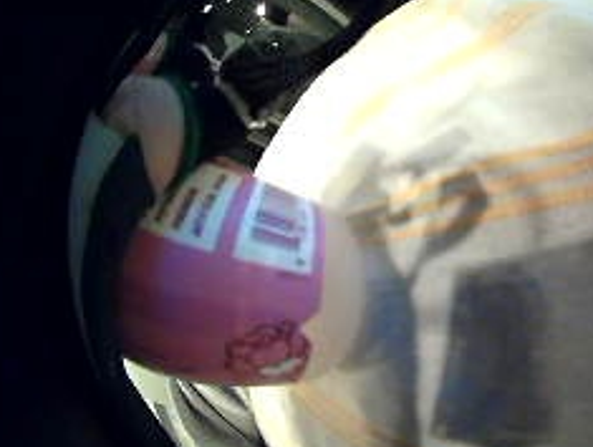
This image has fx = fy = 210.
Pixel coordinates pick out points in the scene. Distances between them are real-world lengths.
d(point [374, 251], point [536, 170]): 2.4 in
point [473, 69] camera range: 1.8 in
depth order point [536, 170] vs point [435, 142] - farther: Point [435, 142]
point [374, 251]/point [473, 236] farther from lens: Point [374, 251]
